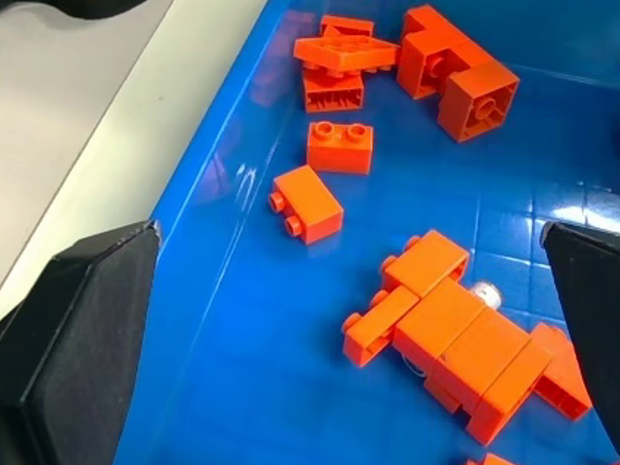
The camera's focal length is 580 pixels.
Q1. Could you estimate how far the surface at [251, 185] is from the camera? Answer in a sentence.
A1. The camera is separated from the surface at [251, 185] by 25 cm.

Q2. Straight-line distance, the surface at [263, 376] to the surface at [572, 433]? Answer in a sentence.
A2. The surface at [572, 433] lies at a distance from the surface at [263, 376] of about 11 cm.

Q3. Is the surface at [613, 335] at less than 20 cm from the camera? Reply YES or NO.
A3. YES

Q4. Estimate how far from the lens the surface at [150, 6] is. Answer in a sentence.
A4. The range from the camera to the surface at [150, 6] is 34 cm.

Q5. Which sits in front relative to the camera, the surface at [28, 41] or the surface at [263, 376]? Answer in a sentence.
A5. Of the two, the surface at [28, 41] and the surface at [263, 376], the one nearest the camera is the surface at [263, 376].

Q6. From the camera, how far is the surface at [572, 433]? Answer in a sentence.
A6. The surface at [572, 433] is at a depth of 20 cm.

